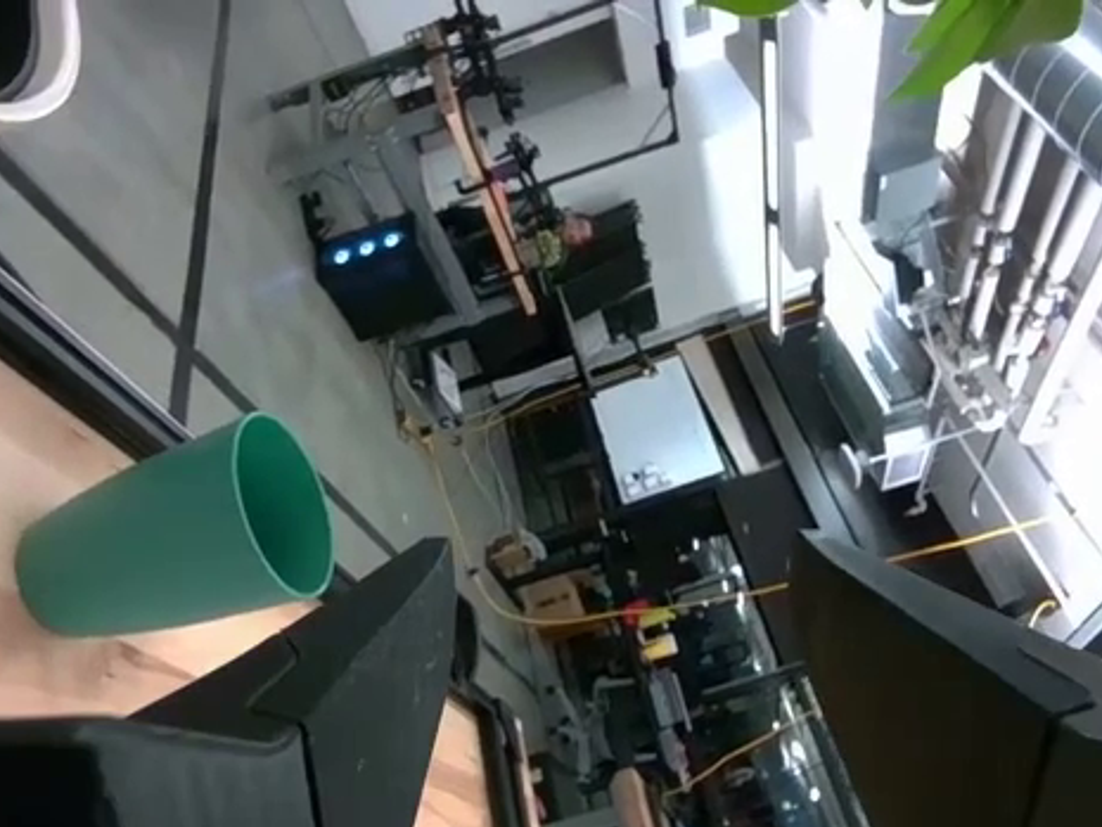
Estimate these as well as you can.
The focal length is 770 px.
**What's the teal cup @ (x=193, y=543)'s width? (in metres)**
0.07 metres

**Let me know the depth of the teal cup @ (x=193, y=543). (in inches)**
11 inches

